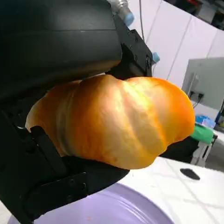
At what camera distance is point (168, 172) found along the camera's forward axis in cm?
46.4

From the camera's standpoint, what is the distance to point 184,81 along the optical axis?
1.531m

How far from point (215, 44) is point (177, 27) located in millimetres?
495

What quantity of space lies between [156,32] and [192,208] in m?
1.897

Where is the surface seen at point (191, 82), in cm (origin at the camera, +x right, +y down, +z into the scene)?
(61.2, -23.1, 138.3)

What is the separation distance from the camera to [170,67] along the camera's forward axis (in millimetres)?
1987

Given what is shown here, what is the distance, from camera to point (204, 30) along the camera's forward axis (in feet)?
6.400

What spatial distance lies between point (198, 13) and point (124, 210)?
117.94 inches

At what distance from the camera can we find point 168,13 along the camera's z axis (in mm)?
1878

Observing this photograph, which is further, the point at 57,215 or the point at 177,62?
the point at 177,62

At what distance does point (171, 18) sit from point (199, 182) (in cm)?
189.3

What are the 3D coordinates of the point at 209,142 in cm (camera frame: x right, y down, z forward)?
(43.4, 13.4, 78.3)

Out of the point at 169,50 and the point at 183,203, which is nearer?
the point at 183,203

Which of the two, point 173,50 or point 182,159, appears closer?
point 182,159

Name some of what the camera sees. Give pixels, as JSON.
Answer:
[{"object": "roll", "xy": [118, 121]}]

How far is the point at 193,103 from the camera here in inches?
53.81

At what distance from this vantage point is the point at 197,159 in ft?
2.702

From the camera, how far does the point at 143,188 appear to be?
359 millimetres
